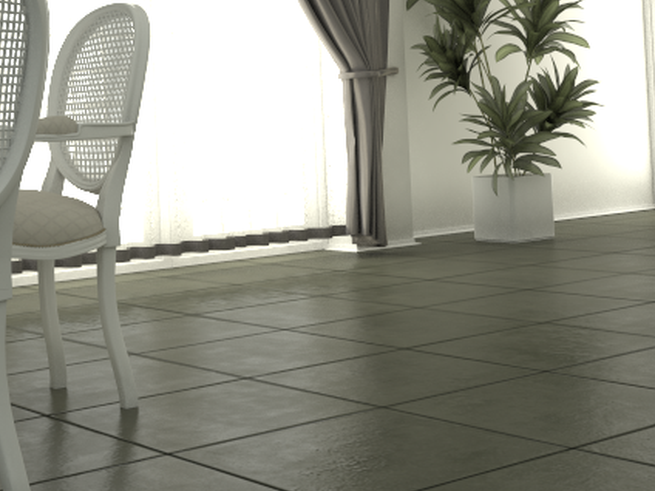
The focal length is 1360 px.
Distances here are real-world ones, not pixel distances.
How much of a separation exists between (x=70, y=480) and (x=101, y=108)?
1.17 metres

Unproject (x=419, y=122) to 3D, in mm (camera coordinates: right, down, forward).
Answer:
(536, -716, 7934)

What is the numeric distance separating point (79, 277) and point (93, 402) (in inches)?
117

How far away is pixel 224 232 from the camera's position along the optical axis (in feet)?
23.2

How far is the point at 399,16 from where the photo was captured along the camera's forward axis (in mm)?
7407

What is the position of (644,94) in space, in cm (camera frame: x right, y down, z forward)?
(215, -102, 919)

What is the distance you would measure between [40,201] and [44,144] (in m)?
2.69

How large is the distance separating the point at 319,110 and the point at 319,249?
2.76ft

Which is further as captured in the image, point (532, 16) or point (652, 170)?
point (652, 170)

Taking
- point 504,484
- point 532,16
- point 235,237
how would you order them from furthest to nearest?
1. point 532,16
2. point 235,237
3. point 504,484

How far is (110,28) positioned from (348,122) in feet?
10.9

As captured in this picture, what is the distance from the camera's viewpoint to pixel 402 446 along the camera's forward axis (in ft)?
9.95

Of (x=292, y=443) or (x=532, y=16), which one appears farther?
(x=532, y=16)

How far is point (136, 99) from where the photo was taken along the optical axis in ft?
11.5

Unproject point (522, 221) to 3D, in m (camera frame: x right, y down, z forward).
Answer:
(1.05, -0.13, 7.38)

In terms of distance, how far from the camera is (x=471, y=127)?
8.20 meters

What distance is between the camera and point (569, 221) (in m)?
8.56

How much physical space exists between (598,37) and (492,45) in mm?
988

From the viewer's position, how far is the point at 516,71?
8420 mm

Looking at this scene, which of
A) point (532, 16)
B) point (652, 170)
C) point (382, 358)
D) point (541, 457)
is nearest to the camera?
point (541, 457)

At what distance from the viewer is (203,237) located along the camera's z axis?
6.57 meters

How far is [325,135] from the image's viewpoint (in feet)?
23.0
